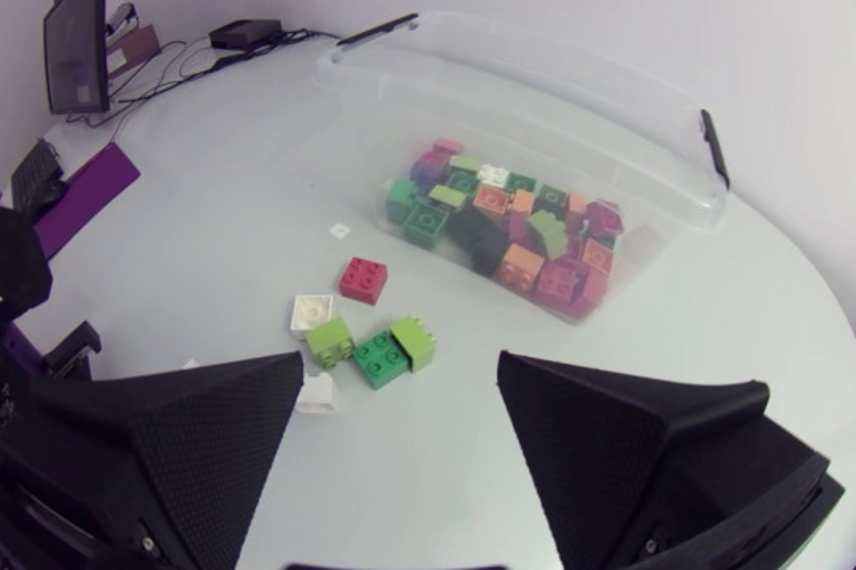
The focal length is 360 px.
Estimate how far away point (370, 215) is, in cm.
37.3
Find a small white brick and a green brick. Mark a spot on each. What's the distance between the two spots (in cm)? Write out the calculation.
Small white brick: pixel (315, 307), depth ~ 28.5 cm
Green brick: pixel (381, 359), depth ~ 25.9 cm
Gap across the image ~ 6.6 cm
Depth gap = 28.5 - 25.9 = 2.6 cm
Total distance = sqrt(gap across the image**2 + depth gap**2) = sqrt(6.6**2 + 2.6**2) = 7.1 cm
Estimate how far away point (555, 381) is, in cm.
7.3
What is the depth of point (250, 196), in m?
0.40
